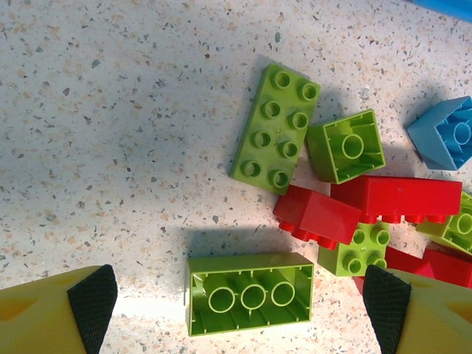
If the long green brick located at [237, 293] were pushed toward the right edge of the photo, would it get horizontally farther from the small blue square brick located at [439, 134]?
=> No
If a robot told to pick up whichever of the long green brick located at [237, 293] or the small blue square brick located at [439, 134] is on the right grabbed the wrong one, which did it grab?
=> The long green brick
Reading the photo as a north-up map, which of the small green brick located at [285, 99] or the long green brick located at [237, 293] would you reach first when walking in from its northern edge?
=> The small green brick
